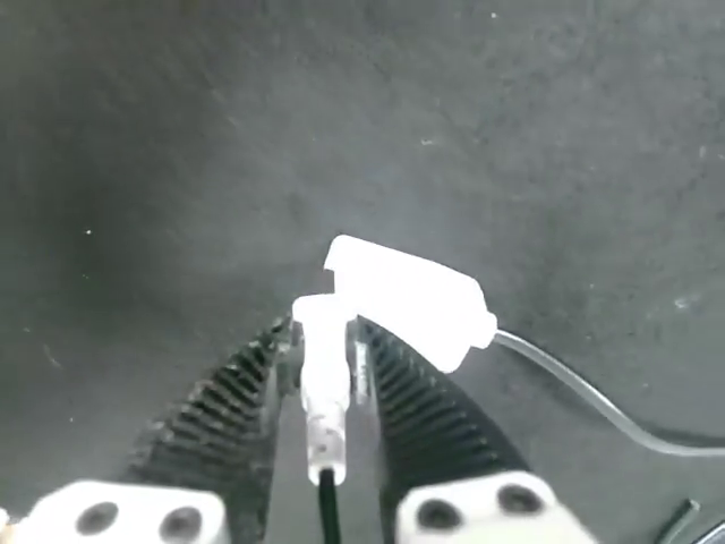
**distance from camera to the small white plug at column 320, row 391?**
About 12.0 centimeters.

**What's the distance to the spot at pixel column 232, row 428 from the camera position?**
Looks like 9.3 centimeters.

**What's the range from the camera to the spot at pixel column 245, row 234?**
16.4 centimeters.

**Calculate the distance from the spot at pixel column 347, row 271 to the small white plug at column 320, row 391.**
About 5.1 centimeters apart.

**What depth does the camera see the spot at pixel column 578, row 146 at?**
Roughly 14.8 centimeters.

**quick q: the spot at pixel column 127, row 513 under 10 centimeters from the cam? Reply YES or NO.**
YES

